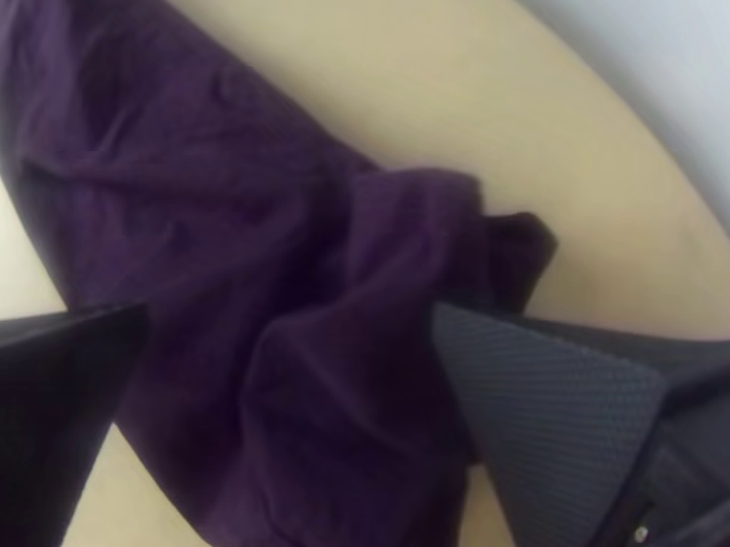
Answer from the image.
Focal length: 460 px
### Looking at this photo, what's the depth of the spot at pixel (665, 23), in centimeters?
29.1 cm

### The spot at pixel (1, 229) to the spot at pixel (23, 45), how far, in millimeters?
133 mm

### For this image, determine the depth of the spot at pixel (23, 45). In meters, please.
0.219 m

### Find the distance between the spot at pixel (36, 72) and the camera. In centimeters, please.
22.0 cm

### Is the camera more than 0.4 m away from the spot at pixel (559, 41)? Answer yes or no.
No

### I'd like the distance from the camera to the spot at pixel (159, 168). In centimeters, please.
22.4 cm

